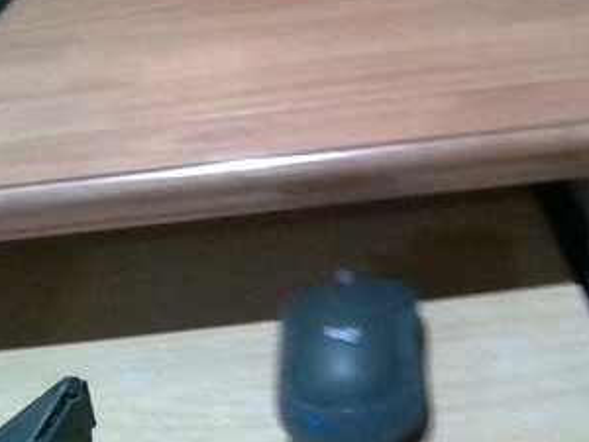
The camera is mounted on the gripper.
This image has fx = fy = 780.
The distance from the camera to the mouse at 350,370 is 0.27 m.
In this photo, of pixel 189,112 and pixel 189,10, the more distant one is pixel 189,10.
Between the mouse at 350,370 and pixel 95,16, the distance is 0.32 m.
